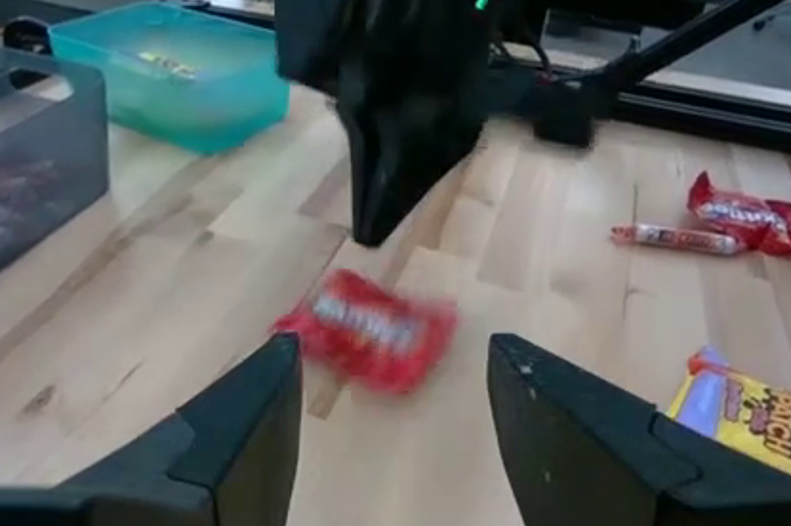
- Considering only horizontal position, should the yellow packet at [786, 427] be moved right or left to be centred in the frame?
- left
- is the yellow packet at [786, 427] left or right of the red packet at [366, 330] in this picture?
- right
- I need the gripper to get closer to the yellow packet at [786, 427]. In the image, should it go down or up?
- down
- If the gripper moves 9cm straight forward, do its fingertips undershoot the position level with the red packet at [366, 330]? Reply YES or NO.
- YES
